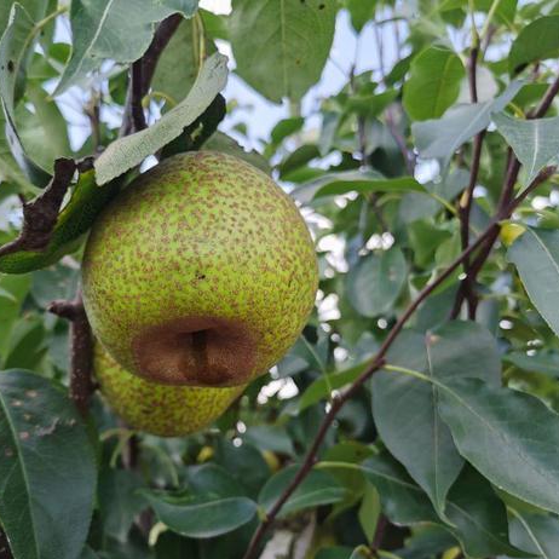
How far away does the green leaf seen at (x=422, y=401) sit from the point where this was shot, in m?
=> ~0.509 m.
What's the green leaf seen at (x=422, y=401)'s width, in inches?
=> ~2.5 in.
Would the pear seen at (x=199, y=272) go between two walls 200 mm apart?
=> Yep.
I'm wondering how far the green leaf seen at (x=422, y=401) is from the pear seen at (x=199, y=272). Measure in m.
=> ~0.151 m.
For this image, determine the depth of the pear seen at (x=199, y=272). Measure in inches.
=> ~15.7 in.
